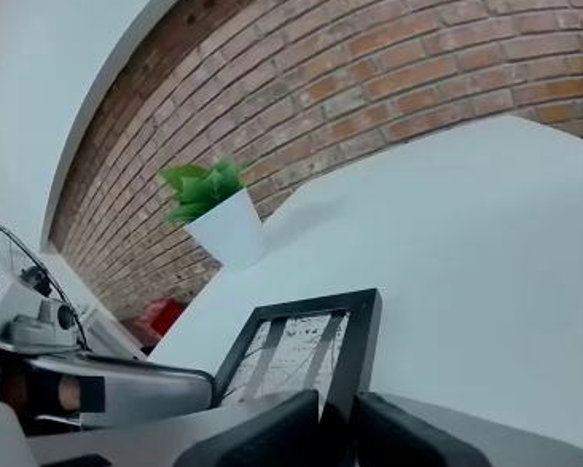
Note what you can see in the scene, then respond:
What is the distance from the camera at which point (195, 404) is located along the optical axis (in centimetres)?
12.0

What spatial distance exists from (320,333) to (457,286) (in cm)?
9.2

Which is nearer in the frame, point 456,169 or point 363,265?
point 363,265

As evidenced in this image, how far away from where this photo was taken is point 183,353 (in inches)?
9.75

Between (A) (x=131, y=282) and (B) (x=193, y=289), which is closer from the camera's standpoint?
(B) (x=193, y=289)

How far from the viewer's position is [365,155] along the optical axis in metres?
0.660

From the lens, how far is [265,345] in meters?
0.149

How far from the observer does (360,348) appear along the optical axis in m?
0.113

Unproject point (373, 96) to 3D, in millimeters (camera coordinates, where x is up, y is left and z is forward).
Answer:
(364, -198, 582)

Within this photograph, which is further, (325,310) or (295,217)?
(295,217)

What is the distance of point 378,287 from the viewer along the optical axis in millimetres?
169

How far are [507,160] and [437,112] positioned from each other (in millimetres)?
380

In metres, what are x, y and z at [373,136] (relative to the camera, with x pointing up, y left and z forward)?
(0.271, -0.214, 0.627)

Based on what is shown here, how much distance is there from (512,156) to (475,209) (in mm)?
152

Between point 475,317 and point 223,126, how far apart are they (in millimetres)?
846

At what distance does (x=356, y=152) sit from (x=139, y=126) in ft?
2.742

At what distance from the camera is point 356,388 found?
98mm

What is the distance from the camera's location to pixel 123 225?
1254 millimetres

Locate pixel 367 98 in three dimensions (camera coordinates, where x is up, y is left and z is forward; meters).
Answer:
(0.361, -0.184, 0.589)

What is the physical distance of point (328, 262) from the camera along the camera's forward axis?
245 millimetres

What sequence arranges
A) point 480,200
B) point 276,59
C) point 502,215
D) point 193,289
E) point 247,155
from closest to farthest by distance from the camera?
point 502,215
point 480,200
point 276,59
point 247,155
point 193,289

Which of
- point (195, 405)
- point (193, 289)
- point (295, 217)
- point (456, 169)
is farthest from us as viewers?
point (193, 289)

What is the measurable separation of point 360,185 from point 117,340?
227.7 centimetres
